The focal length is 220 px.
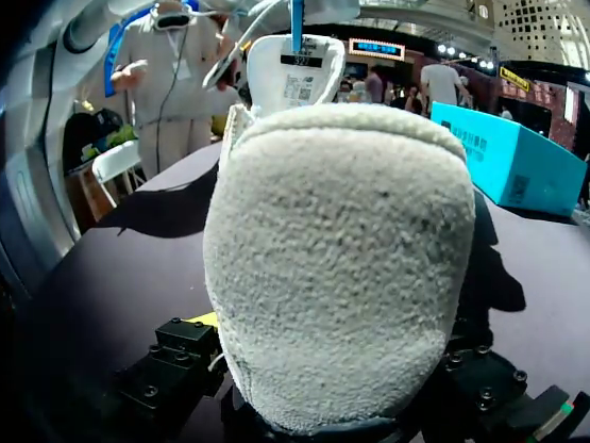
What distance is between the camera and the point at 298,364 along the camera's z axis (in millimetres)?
47

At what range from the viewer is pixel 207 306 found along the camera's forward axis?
143 mm

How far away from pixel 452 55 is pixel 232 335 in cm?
684.0

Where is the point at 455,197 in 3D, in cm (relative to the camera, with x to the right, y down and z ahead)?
(3.4, -0.5, 3.8)

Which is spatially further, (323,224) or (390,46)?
(390,46)

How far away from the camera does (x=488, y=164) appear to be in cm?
27.0

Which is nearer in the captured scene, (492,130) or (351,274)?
(351,274)

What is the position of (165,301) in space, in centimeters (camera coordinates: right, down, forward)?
(-10.2, 6.0, 14.5)

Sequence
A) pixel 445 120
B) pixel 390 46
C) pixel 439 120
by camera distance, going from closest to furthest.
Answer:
pixel 445 120, pixel 439 120, pixel 390 46

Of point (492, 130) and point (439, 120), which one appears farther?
point (439, 120)

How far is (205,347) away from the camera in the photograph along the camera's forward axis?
0.070 meters

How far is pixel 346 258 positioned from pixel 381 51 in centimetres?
678.6

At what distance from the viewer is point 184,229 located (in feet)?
0.751

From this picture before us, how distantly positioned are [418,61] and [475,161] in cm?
642.0

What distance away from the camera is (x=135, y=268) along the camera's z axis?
17.5 centimetres

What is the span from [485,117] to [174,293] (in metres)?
0.505

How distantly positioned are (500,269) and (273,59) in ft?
0.908

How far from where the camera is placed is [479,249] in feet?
0.569

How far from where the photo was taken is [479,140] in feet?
0.942

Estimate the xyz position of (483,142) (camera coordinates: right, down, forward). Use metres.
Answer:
(0.331, -0.148, 0.278)

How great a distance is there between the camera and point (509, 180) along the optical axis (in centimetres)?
22.2

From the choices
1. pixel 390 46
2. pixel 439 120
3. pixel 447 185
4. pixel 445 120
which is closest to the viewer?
pixel 447 185

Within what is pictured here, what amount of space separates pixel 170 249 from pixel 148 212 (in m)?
0.119
